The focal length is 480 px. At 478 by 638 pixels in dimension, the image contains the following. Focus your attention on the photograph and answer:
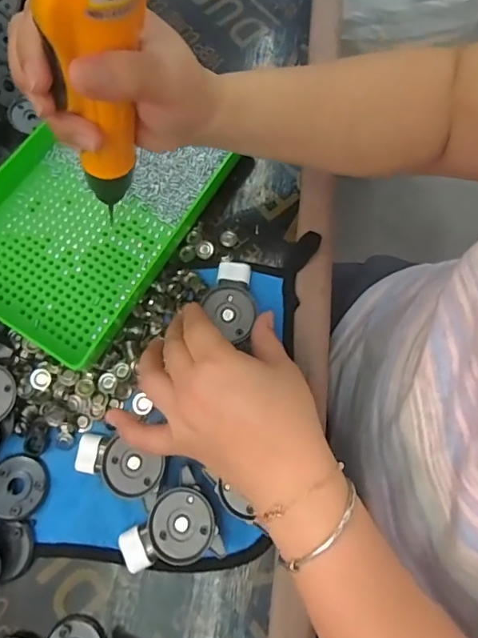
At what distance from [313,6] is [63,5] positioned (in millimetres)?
377

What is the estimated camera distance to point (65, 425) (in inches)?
14.64

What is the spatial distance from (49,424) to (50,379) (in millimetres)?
33

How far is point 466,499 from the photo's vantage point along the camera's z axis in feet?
1.029

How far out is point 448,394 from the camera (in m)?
0.340

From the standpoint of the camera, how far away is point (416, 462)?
345mm

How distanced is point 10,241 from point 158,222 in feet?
0.386

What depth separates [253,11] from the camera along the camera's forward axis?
441mm

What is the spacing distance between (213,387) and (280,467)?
5.5cm

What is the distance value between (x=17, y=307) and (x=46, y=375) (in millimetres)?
56

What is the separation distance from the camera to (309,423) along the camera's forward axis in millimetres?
290

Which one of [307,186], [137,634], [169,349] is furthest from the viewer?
[307,186]

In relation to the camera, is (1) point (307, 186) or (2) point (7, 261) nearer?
(2) point (7, 261)

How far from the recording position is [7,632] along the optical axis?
36.3cm

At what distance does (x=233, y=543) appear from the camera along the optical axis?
0.357 m

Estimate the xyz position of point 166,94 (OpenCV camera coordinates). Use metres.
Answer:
(-0.034, -0.105, 0.208)

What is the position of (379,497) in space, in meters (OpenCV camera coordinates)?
(0.103, 0.126, 0.384)

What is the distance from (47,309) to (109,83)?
22.1 centimetres

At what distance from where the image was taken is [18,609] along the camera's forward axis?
36.7cm

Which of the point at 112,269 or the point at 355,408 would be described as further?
the point at 355,408

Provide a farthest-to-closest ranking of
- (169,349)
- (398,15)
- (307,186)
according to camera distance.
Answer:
(398,15) → (307,186) → (169,349)

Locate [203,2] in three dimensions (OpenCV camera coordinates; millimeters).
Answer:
(-36, -325, 444)

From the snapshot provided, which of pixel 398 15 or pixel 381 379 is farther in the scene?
pixel 398 15
